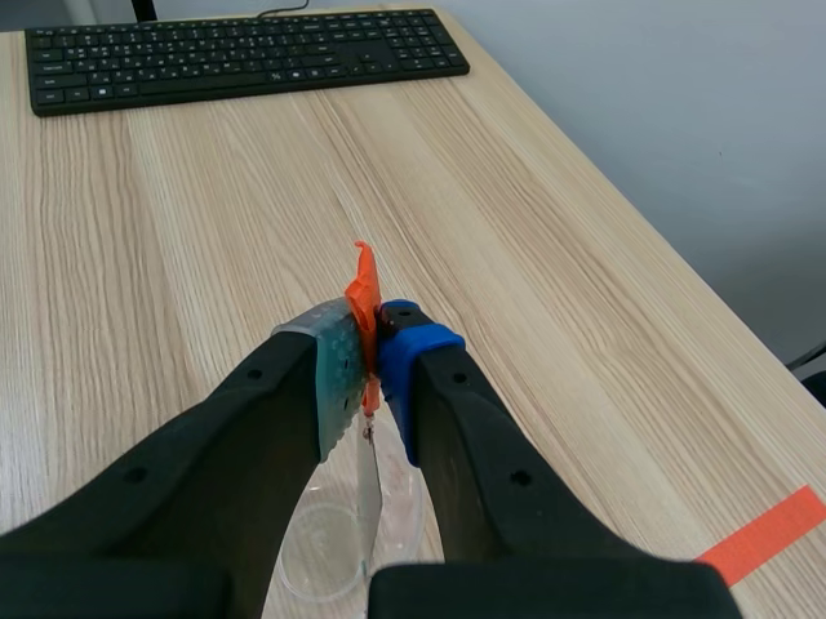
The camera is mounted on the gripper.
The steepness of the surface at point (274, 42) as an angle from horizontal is 4°.
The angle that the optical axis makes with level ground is 54°.
